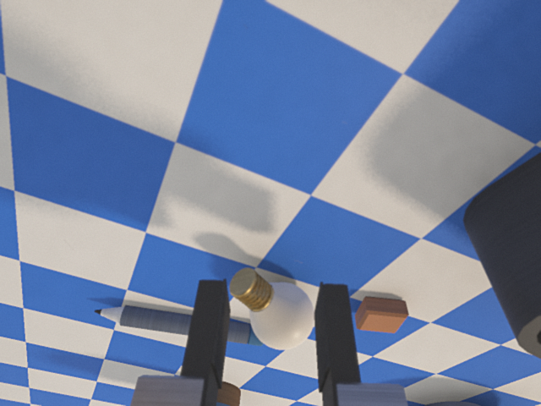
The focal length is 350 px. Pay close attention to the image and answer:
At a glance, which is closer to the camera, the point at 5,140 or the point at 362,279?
the point at 5,140

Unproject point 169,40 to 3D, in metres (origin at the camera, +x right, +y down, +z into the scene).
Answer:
(-0.027, -0.044, 0.094)

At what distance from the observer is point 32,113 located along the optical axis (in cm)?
11.2

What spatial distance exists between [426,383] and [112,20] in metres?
0.280

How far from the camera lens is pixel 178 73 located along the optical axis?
0.101 meters

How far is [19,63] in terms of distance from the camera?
10.1cm

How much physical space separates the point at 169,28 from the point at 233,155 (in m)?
0.043

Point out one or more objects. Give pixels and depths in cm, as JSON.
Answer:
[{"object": "block", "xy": [381, 315], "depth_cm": 16.8}, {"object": "bulb", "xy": [274, 309], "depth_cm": 14.8}, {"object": "pen", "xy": [172, 322], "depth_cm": 18.9}]

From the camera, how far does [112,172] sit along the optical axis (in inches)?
5.04

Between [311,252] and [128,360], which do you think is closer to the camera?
[311,252]

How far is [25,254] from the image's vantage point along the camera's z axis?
6.54 inches

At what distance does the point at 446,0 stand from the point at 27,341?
0.292 m

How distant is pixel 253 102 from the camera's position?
0.106 metres

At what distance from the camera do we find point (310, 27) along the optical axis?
0.090 m

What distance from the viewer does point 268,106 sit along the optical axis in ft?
0.348

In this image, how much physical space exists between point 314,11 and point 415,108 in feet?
0.135

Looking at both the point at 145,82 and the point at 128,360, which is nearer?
the point at 145,82

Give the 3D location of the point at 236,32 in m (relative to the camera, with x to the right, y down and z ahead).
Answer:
(-0.009, -0.045, 0.092)
